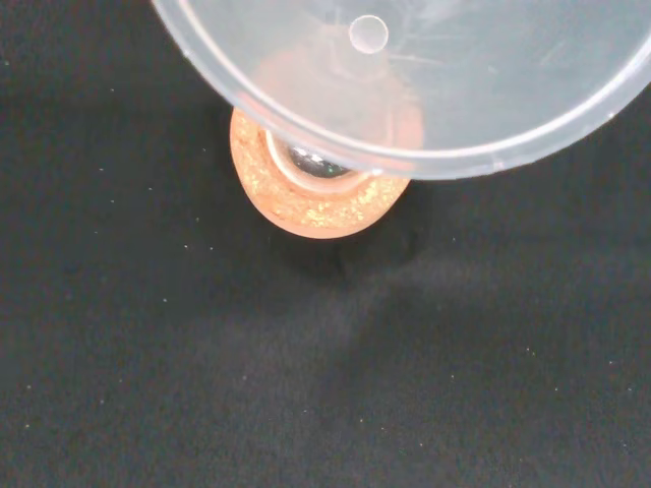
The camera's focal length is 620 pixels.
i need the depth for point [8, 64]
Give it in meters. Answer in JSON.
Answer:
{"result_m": 0.278}
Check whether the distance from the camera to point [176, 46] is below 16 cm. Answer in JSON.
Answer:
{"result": false}
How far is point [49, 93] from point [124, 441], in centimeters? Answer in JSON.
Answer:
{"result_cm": 15.5}
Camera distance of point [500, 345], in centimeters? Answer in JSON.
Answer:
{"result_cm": 27.5}
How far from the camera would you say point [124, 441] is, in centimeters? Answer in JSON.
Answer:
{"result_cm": 26.0}
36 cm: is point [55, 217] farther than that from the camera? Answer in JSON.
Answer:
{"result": false}
